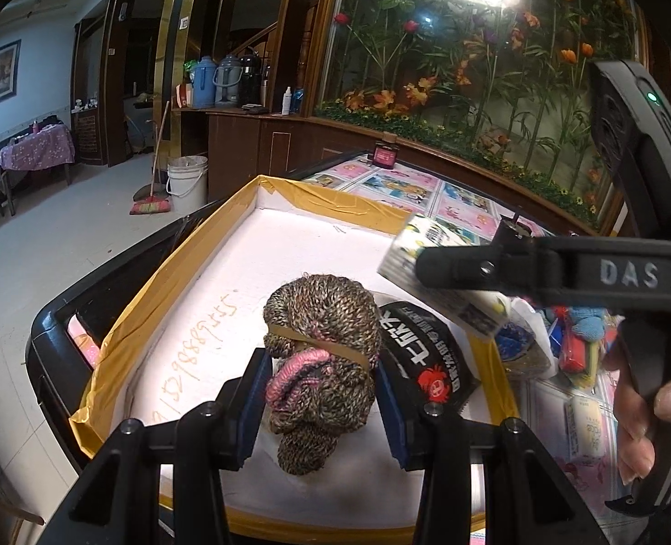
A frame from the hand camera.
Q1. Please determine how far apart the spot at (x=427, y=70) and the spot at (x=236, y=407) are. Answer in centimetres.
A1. They're about 152.3 centimetres apart.

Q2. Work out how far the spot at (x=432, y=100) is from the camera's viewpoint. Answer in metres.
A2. Looks like 1.152 metres.

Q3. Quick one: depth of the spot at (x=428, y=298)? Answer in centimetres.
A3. Around 13.2 centimetres.

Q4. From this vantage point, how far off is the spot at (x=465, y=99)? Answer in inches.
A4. 42.7 inches.

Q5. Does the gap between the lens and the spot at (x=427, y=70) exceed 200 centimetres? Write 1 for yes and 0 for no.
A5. 0

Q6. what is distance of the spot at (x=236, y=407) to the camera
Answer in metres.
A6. Its depth is about 0.076 metres.

